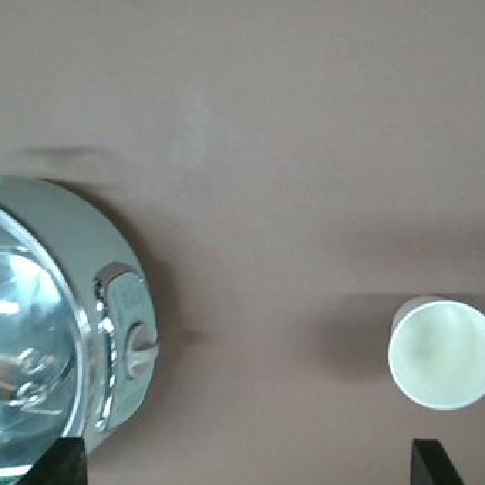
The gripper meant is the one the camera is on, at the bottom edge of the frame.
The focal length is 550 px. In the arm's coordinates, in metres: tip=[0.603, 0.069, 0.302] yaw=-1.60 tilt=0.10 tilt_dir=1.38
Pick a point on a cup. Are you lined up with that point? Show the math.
Cup: pixel (444, 343)
Going straight down, the gripper lands at: (307, 307)
Gap right in the image ≈ 0.100 m
Gap up in the image ≈ -0.015 m
Image right, in the arm's axes = (cos(yaw), sin(yaw)) = (cos(-1.60), sin(-1.60)) = (-0.029, -1.000)
Image up, in the arm's axes = (-sin(yaw), cos(yaw)) = (1.000, -0.029)
Move = gap right × image right + gap up × image up = 0.100 × (-0.029, -1.000) + (-0.015) × (1.000, -0.029) = (-0.018, -0.100) m
Target = tip + move = (0.603, 0.069) + (-0.018, -0.100) = (0.585, -0.031) m
Distance to move = √((-0.018)² + (-0.100)²) = 0.102 m
Lined up (within 0.02 m)? 0.102 ≥ 0.02, so no
